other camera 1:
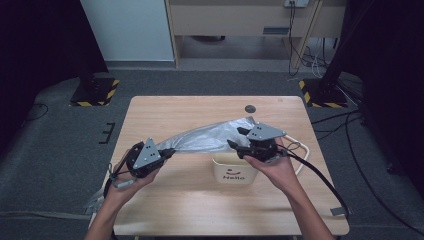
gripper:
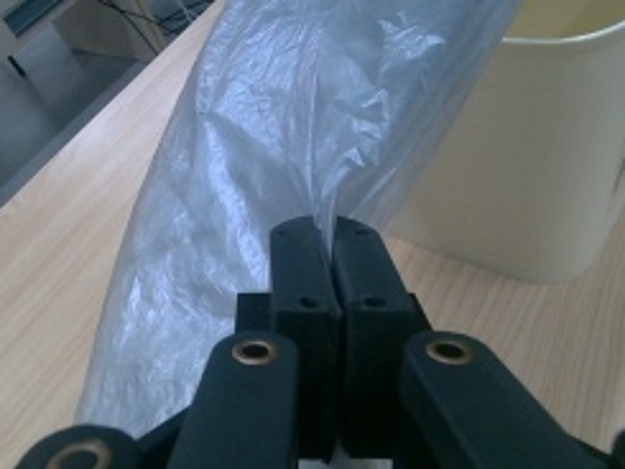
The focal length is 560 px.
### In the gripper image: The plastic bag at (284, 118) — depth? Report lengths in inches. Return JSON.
{"result_in": 5.5}

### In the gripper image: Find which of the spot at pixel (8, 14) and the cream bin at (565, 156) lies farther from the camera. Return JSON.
{"result": "spot at pixel (8, 14)"}

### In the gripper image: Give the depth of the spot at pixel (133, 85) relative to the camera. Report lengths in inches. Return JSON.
{"result_in": 20.8}

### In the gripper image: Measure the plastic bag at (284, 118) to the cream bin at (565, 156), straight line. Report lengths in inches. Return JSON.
{"result_in": 5.0}

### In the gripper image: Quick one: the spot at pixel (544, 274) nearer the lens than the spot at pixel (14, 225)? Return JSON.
{"result": true}

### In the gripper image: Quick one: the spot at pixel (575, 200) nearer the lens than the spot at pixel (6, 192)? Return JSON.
{"result": true}

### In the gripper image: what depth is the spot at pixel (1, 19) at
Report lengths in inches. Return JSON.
{"result_in": 52.6}

